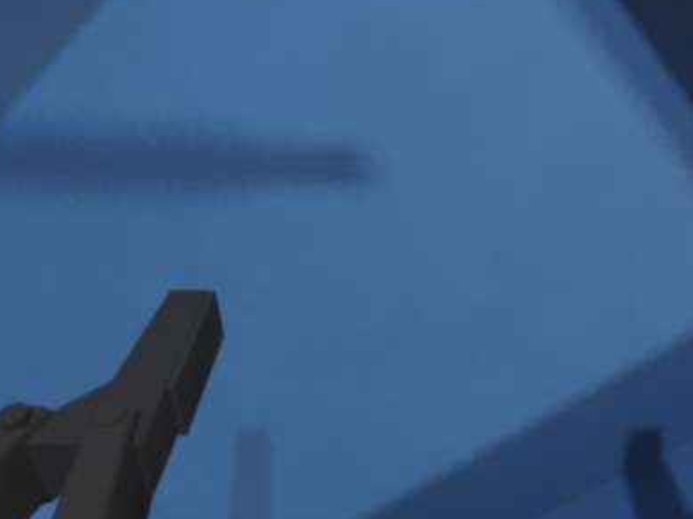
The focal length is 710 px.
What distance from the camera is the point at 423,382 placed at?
0.236m

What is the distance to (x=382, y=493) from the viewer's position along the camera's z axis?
0.268 meters

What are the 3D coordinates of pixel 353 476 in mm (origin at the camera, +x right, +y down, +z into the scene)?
(3, 80, 265)

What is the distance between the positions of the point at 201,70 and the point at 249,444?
0.138 m

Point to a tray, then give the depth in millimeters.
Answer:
(396, 190), 198 millimeters

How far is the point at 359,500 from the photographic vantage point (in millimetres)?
271

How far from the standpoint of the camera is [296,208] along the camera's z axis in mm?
206

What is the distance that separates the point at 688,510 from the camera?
0.723 ft

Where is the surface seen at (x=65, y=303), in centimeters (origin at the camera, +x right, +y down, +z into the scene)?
(-8.9, 1.4, 23.5)

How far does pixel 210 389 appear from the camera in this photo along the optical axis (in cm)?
24.8

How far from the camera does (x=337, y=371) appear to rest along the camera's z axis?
23.8cm

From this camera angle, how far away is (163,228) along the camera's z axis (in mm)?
215
